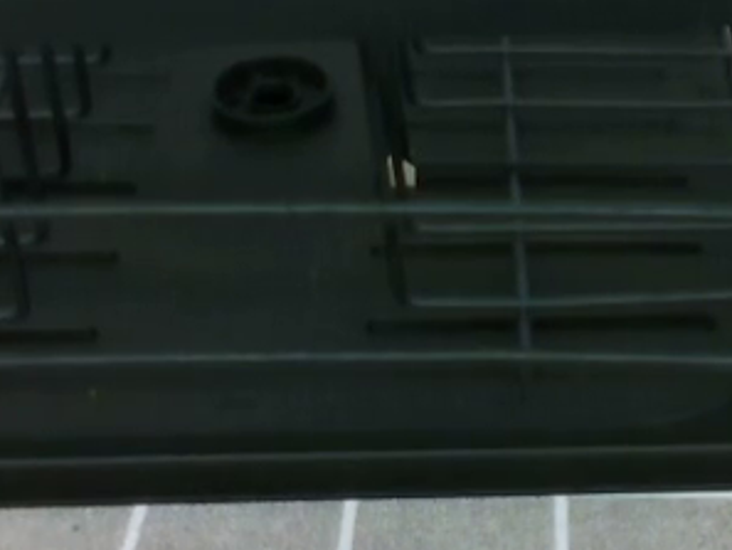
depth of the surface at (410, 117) around 42.2 cm
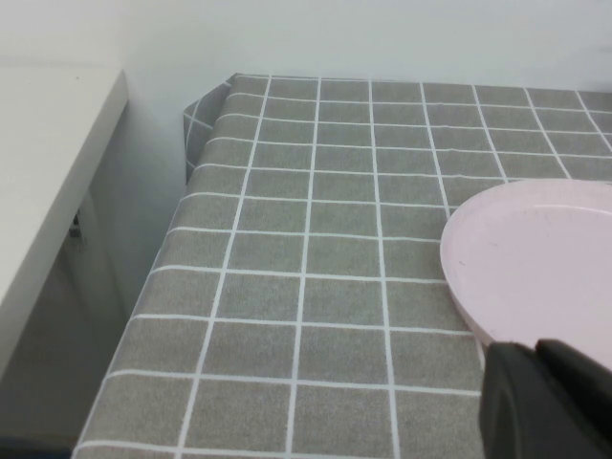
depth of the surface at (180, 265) around 35.4 cm
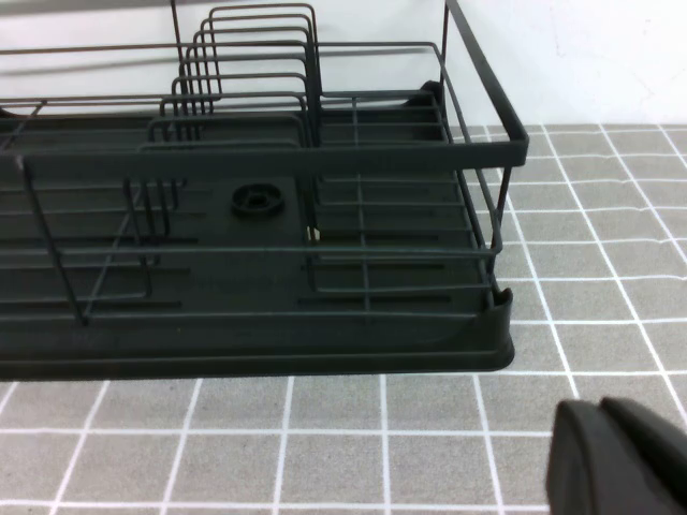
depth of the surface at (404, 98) around 53.2 cm
